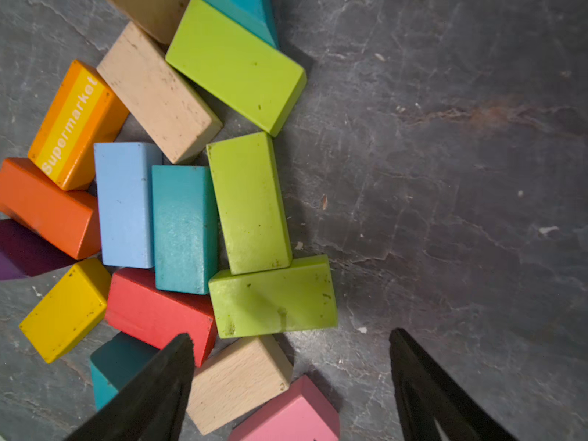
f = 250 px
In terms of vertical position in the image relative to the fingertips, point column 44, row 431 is further down.
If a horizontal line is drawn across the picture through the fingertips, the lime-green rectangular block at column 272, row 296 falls above it.
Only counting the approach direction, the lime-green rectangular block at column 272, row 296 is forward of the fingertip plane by 3 cm.
